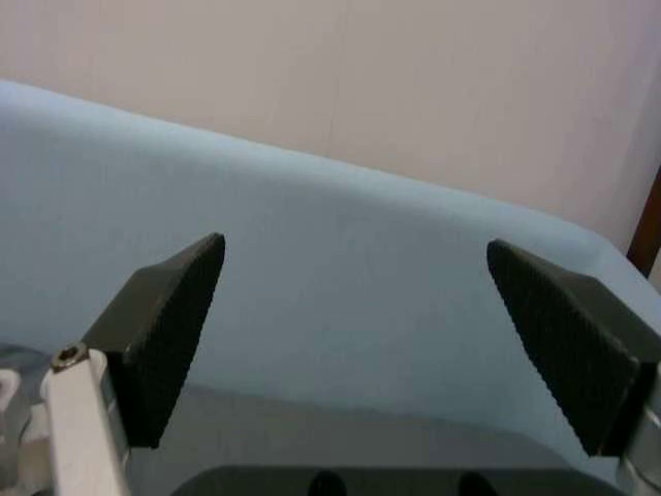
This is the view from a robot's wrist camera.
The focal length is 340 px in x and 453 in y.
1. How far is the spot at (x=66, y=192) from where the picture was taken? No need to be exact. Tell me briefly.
That's 32 centimeters.
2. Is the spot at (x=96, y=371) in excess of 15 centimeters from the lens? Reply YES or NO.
NO
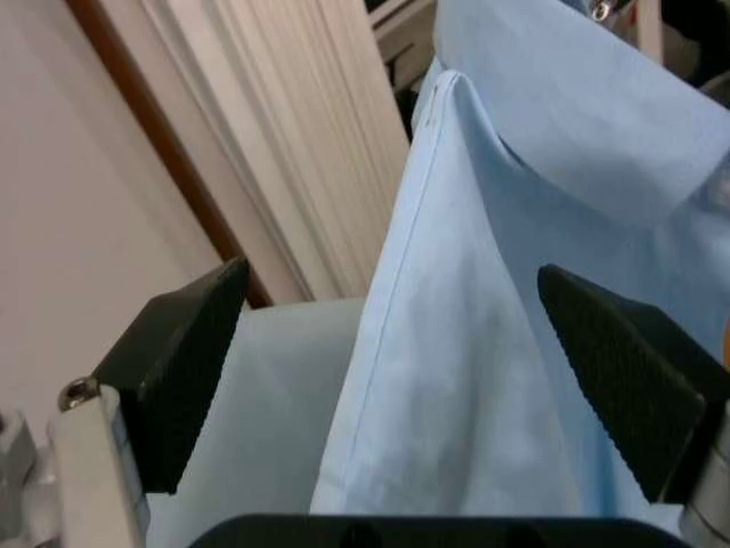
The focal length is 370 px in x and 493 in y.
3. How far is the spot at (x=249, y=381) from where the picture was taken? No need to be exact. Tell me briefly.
That's 66 centimeters.
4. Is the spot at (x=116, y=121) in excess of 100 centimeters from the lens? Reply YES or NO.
NO
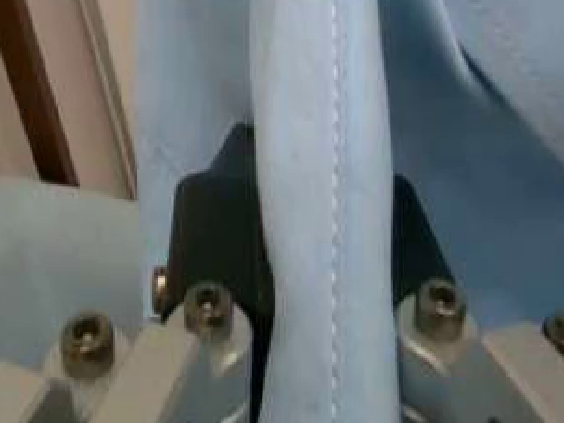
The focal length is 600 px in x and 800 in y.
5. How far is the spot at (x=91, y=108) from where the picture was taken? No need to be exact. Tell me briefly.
That's 113 centimeters.
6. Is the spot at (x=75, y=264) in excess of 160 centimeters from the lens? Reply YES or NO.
NO
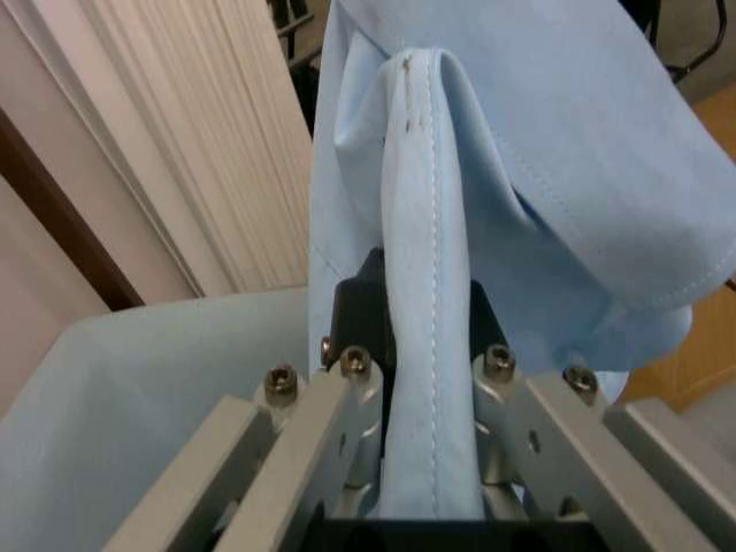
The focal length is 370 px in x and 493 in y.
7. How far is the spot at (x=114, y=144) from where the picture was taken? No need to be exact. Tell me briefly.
That's 93 centimeters.
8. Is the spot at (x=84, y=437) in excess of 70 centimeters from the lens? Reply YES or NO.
NO
